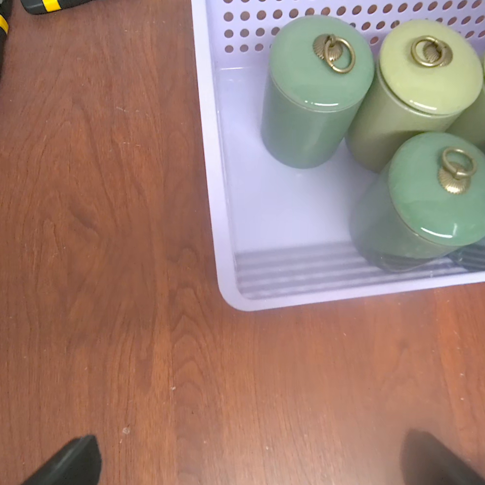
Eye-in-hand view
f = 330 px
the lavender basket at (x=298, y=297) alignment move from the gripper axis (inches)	right 1 / down 1
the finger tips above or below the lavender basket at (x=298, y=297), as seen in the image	below
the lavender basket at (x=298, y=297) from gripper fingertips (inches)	5
